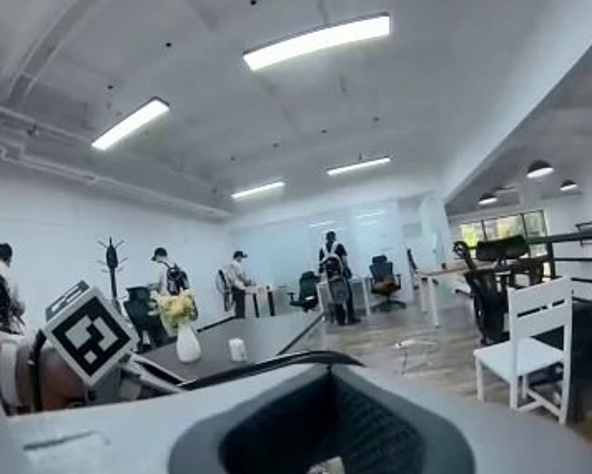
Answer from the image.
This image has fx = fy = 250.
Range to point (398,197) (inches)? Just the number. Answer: 214.9
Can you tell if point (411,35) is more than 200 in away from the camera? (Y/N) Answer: N.
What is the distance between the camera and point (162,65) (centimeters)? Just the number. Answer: 267.0
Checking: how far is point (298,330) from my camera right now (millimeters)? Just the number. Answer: 1402
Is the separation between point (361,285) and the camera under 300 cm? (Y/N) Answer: N.
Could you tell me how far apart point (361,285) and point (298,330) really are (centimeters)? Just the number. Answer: 383.5
